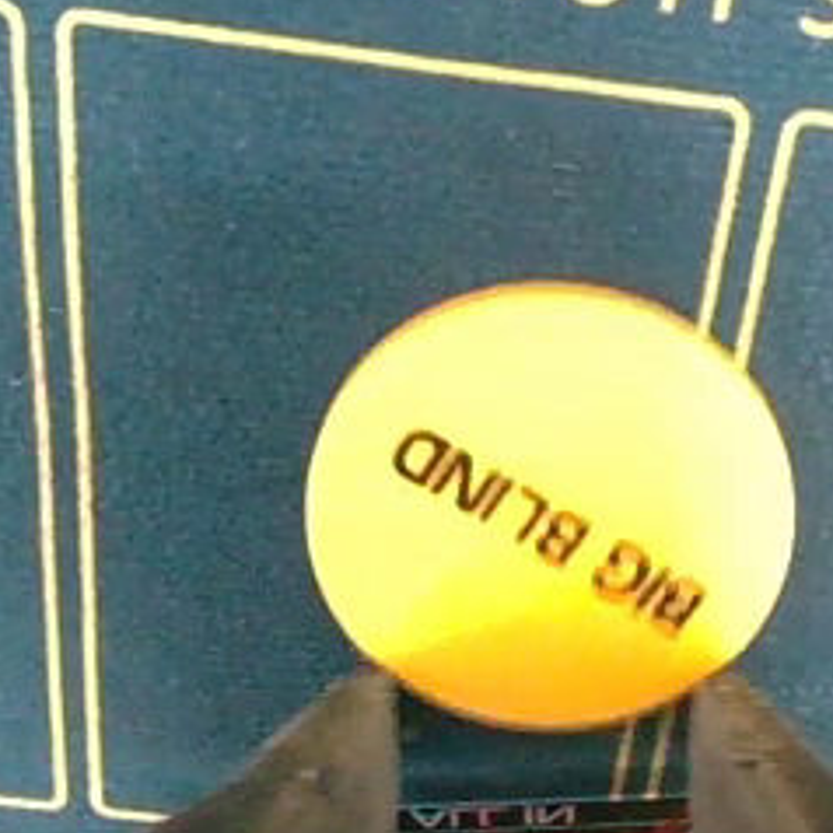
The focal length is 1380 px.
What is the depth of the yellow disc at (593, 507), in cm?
13.1
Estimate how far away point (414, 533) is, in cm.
13.1
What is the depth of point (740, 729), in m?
0.12
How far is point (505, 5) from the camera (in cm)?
11.6
